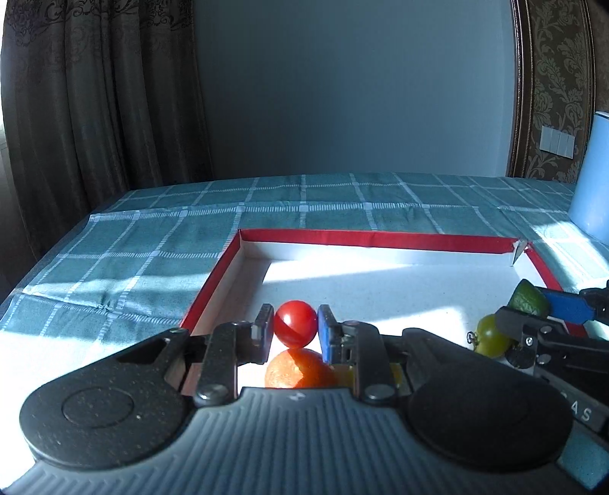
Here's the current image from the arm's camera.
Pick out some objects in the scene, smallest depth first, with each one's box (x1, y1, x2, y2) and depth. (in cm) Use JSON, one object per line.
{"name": "orange fruit", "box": [265, 348, 337, 388], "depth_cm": 15.0}
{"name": "green grape", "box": [468, 314, 513, 358], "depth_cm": 16.2}
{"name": "white box with red rim", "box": [182, 229, 561, 346], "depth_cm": 24.5}

